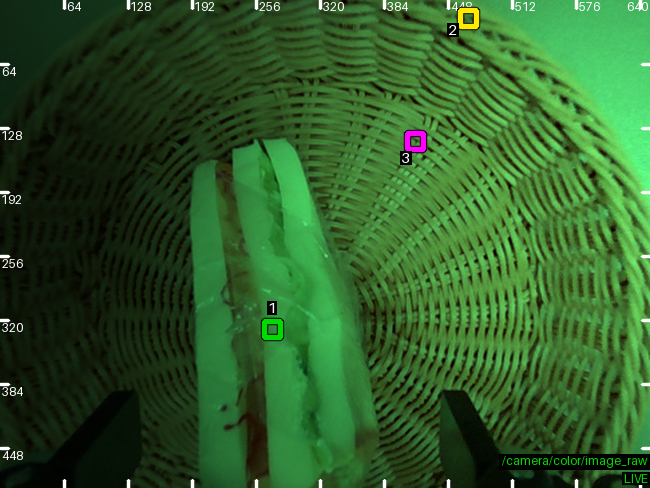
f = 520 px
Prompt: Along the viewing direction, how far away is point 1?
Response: 0.163 m.

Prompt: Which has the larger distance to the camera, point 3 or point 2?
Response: Point 3.

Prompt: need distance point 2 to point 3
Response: 0.062 m.

